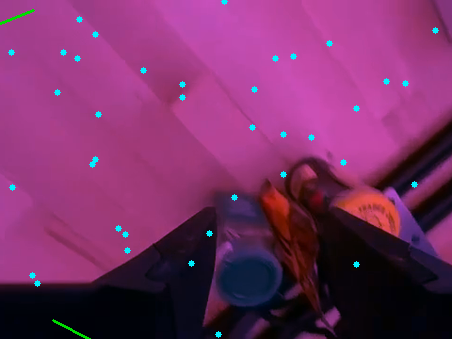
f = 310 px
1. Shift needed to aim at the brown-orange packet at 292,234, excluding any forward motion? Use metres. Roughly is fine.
right by 0.02 and down by 0.07
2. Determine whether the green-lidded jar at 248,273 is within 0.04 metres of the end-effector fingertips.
No
